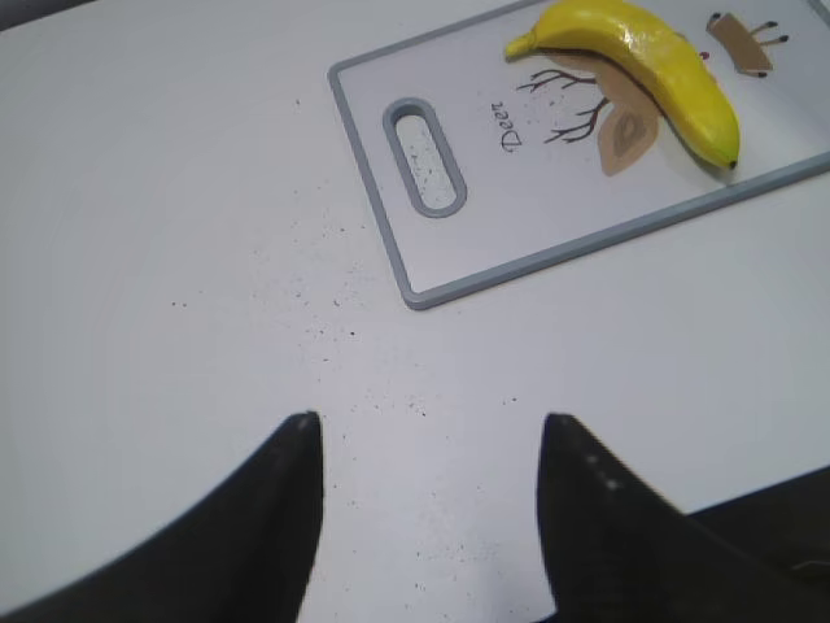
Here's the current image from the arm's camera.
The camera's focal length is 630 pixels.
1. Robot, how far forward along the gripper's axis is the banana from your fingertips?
38.8 cm
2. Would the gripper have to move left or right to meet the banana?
Right
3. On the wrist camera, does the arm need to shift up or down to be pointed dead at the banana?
Up
